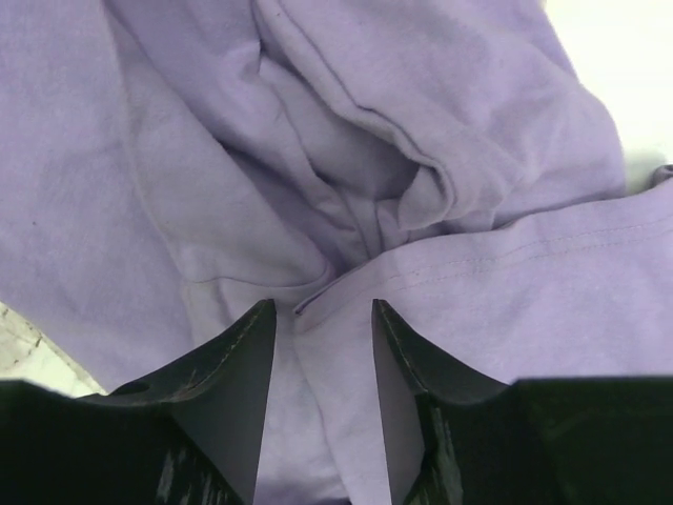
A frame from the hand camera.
[INFO] the spot at 203,114-the spot at 247,475 closer to camera: the spot at 247,475
[INFO] the spot at 83,163 distance to camera: 14 centimetres
[INFO] viewer distance to the spot at 656,236: 17 centimetres
[INFO] the spot at 536,133 depth: 12 centimetres
[INFO] the spot at 101,148 depth estimate: 14 centimetres
[INFO] the spot at 83,163 ↔ the spot at 656,236 distance: 22 centimetres
[INFO] range to the spot at 43,181: 14 centimetres
